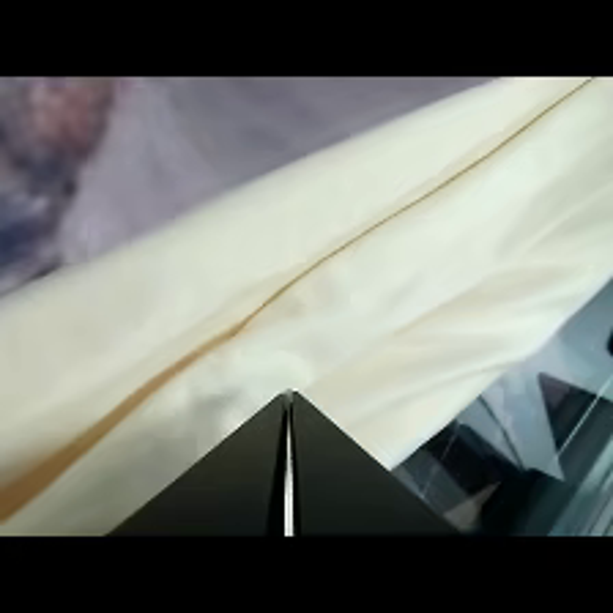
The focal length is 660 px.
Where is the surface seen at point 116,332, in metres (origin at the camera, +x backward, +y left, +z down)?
(-0.248, 0.064, 0.006)

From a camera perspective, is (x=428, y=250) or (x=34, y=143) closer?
(x=34, y=143)

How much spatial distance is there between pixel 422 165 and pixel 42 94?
0.220 meters

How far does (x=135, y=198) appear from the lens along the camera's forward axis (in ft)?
0.785

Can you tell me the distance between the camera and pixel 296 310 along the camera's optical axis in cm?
31.8

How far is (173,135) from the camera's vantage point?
0.244m

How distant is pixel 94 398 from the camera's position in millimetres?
249

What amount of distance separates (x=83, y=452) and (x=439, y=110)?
255 mm

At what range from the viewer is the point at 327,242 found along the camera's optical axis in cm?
32.2

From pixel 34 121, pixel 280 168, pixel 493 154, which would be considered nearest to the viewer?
pixel 34 121

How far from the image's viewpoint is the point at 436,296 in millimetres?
399

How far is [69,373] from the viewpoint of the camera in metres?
0.239

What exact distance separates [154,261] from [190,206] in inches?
1.03

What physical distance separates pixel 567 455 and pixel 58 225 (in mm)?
495

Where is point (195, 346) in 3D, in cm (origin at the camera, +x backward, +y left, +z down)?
(-27.9, 3.8, 1.3)

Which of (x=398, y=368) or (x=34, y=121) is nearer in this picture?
(x=34, y=121)

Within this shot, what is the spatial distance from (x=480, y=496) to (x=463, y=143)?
266 mm

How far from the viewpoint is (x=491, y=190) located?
0.417m

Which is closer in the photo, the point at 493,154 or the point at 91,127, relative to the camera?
the point at 91,127

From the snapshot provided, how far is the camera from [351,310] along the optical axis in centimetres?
34.5

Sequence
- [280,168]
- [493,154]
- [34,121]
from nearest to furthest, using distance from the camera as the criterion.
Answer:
[34,121] < [280,168] < [493,154]

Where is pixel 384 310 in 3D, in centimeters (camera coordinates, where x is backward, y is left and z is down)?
(-36.5, -5.5, -0.3)

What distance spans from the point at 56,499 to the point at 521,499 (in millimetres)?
401
